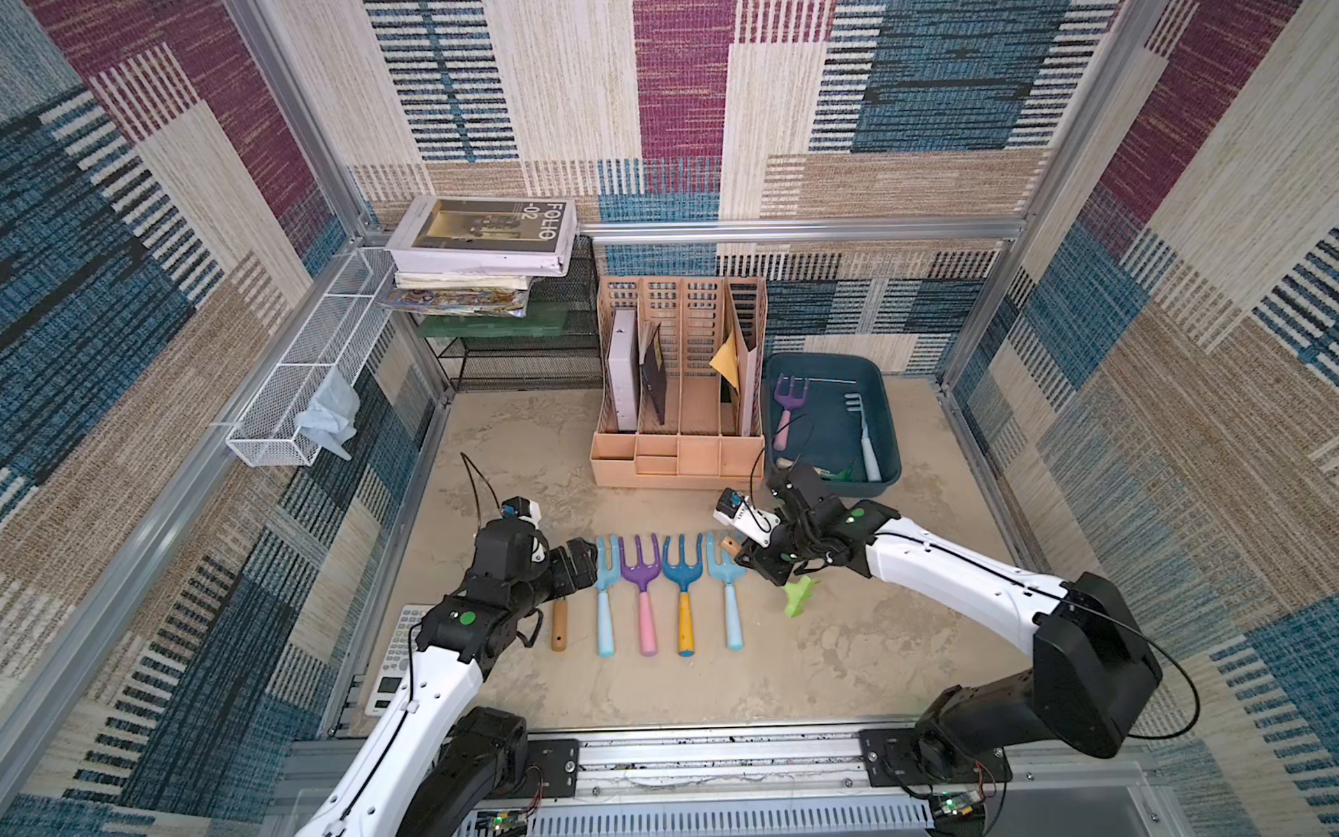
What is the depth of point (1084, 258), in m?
0.855
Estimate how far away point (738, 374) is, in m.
0.939
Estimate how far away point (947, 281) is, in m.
1.082
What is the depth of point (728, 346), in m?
0.906
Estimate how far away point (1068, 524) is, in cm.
90.7
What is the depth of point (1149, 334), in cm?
74.0
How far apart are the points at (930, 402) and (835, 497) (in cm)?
68.3
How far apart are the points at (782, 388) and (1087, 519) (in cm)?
60.7
